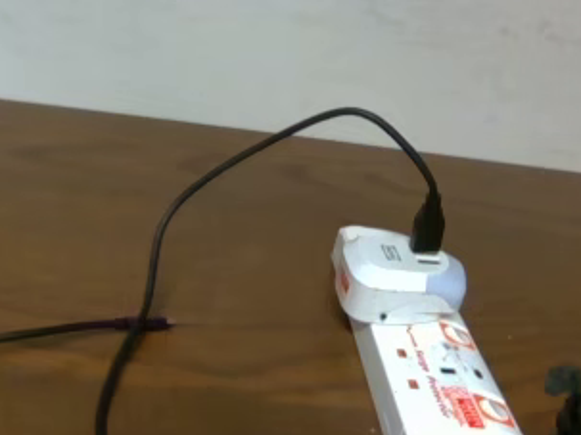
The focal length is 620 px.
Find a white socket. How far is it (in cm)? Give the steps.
Position in the image: (440, 393)
Opposite edges: (383, 432), (503, 397)
Size in pixels = √((503 − 383)² + (432 − 397)²) = 125 px
Real size ≈ 6.2 cm
Depth = focal length × real size ÷ size in pixels = 620 × 6.2 ÷ 125 = 30.8 cm
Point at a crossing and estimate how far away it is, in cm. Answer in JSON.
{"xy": [140, 324], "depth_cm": 34.8}
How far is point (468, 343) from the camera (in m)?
0.335
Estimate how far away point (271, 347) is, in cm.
35.0
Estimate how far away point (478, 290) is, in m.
0.423
